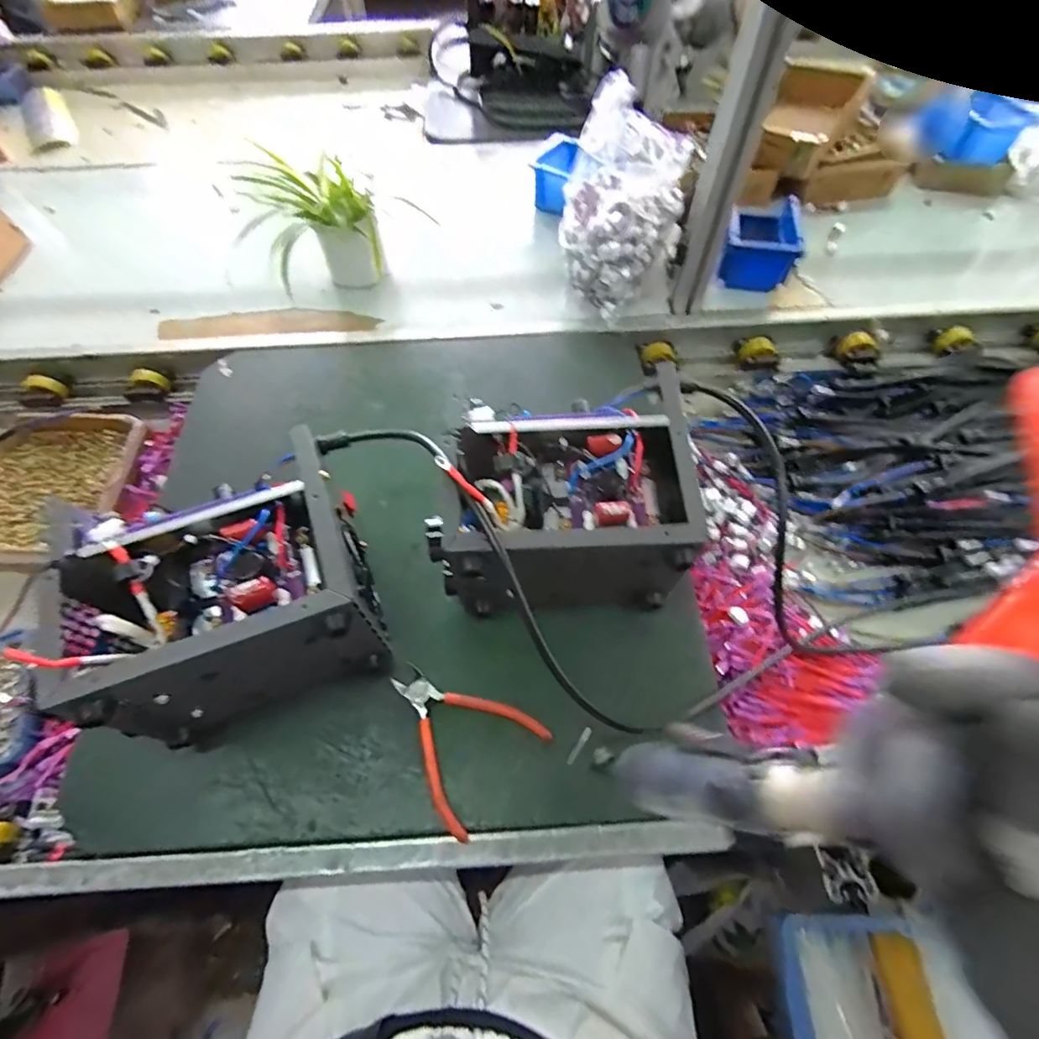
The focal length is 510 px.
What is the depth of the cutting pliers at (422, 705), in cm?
46.5
